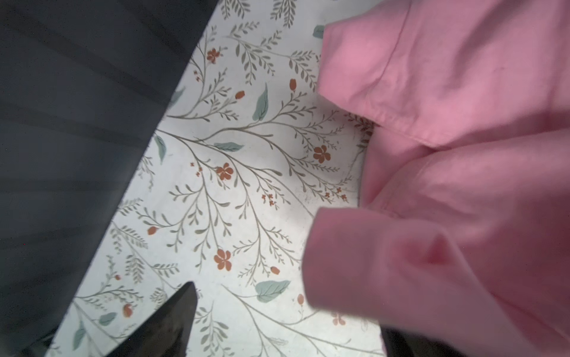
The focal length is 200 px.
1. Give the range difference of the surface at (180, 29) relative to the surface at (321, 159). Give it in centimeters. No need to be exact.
about 5 cm
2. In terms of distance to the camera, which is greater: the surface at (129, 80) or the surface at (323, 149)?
the surface at (129, 80)
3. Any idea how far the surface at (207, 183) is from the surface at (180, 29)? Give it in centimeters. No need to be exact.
about 16 cm
